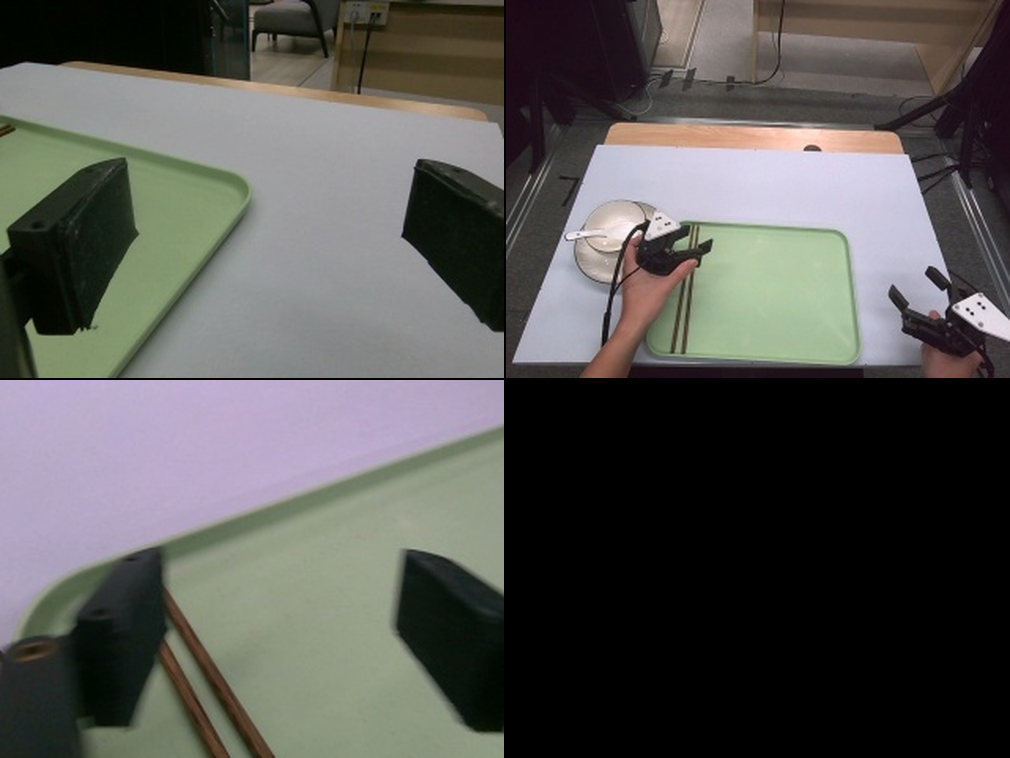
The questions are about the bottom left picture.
The point at x=166, y=698 has a depth from the camera of 5.2 inches.
The estimated depth of the point at x=189, y=512 from the camera is 7.3 inches.
The segment joining the chopsticks at x=223, y=701 and the point at x=202, y=503 has a length of 3.9 inches.
By my estimate, the chopsticks at x=223, y=701 are 5.3 inches from the camera.
The direct distance between the point at x=337, y=428 and the point at x=248, y=728 works out to 7.9 inches.
